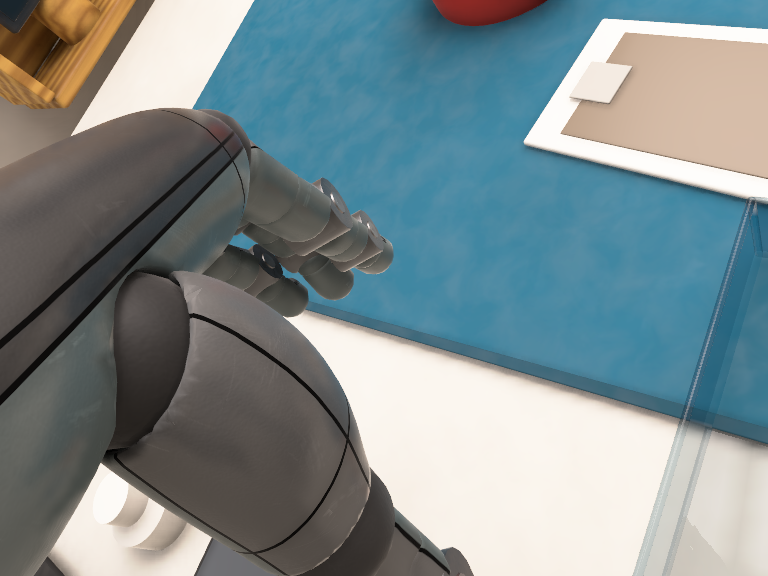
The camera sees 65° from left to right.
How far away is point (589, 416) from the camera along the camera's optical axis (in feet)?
1.75

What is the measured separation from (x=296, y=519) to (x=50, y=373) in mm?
48

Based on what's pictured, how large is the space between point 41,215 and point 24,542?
4.0 cm

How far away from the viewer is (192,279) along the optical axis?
0.09 metres

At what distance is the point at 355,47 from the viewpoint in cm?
97.0

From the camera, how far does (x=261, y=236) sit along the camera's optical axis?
0.22 metres

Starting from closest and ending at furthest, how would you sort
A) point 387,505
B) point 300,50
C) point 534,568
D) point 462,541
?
point 387,505 → point 534,568 → point 462,541 → point 300,50

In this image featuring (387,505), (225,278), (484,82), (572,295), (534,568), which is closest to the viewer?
(387,505)

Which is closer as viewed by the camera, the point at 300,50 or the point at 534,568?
the point at 534,568

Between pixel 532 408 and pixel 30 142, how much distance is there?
171.3 centimetres

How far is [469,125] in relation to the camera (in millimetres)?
758

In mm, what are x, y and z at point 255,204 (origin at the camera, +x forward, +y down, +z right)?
(156, -21, -33)

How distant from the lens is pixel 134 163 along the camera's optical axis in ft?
0.33

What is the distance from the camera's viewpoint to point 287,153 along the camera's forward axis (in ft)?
3.10

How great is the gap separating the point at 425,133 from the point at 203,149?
70.6 centimetres

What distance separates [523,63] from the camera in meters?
0.76

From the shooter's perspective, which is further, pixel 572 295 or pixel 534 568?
pixel 572 295

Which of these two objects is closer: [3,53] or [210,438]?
[210,438]

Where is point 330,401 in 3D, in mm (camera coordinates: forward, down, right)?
(102, 19, -9)

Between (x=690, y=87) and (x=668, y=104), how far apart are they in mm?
25

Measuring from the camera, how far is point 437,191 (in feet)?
2.42

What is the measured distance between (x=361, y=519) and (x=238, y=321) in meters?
0.05

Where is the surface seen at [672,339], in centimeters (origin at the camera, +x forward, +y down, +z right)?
(51.8, 4.4, 24.6)
